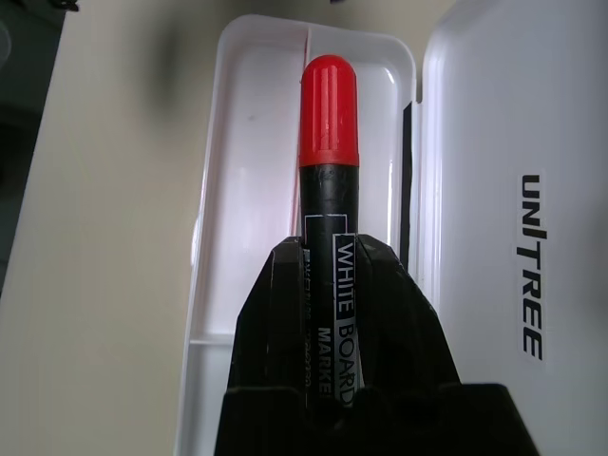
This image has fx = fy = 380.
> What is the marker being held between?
The marker is between the black fingers of the gripper.
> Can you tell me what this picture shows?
A black gripper is holding a whiteboard marker with a red cap above an open white case.
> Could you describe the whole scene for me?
A dark gripper reaches in from the bottom of the view and holds a black whiteboard marker with a red cap. Beneath it is an open white plastic case with divided compartments, and the part on the right has UNITREE printed on it in black. The case rests on a pale beige surface, with a darker area visible at the upper left.
> I need to know if the red marker at column 329, row 113 is closer than 8 centimeters to the camera. True or false?
false
> What's the distance to the point at column 241, row 365 from the camera position?
7.6 centimeters
